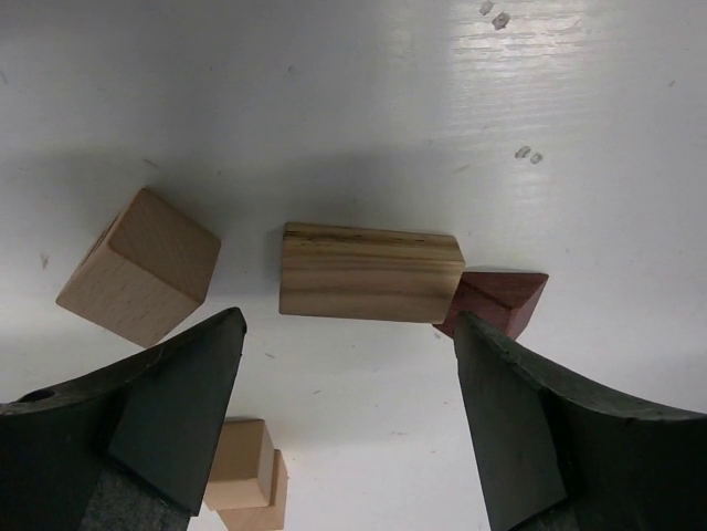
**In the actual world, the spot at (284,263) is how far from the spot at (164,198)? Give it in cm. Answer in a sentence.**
The vector from the spot at (284,263) to the spot at (164,198) has a length of 4.3 cm.

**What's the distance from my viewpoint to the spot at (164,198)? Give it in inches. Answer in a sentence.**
The camera sees the spot at (164,198) at a depth of 5.3 in.

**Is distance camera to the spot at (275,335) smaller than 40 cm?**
yes

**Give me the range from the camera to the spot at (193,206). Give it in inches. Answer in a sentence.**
The distance between the lens and the spot at (193,206) is 5.4 in.

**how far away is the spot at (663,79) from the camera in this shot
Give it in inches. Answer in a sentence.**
From the viewpoint of this photo, the spot at (663,79) is 4.8 in away.

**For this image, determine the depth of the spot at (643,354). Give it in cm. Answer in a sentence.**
Looking through the camera, the spot at (643,354) is about 20.1 cm away.

